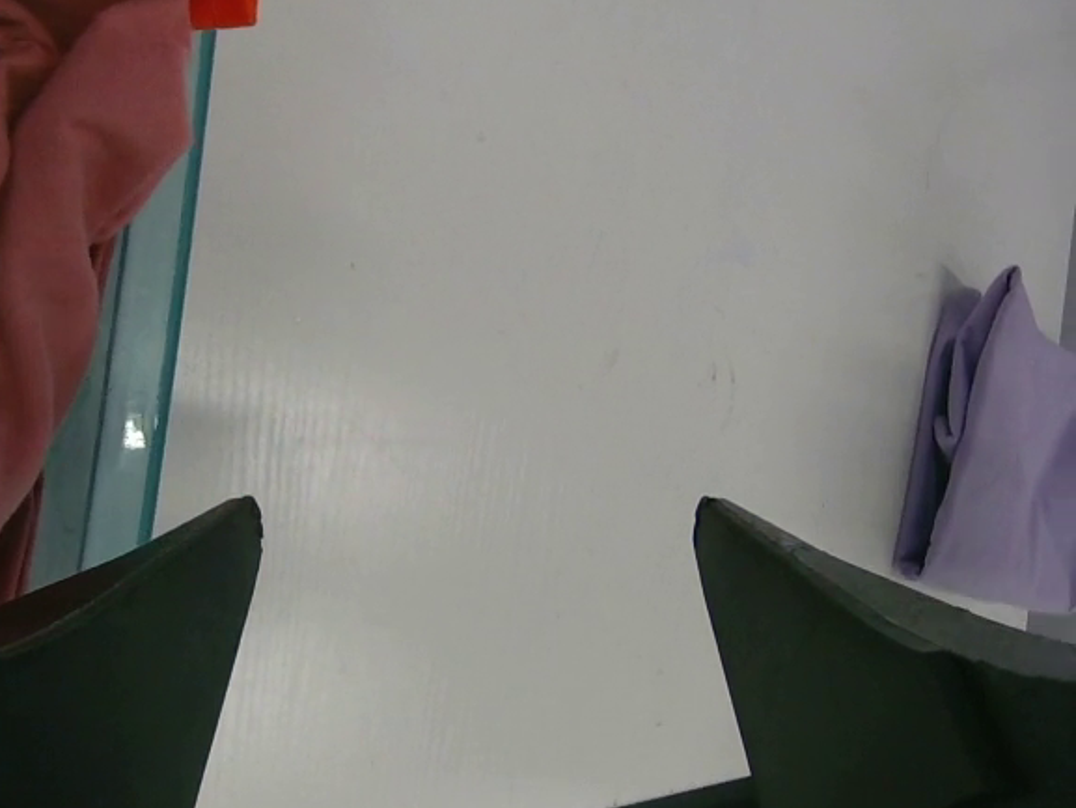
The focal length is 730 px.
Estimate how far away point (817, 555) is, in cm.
10.9
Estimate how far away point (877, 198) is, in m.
0.486
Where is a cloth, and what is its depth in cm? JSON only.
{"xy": [987, 530], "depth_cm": 54.4}
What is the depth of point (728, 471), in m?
0.411
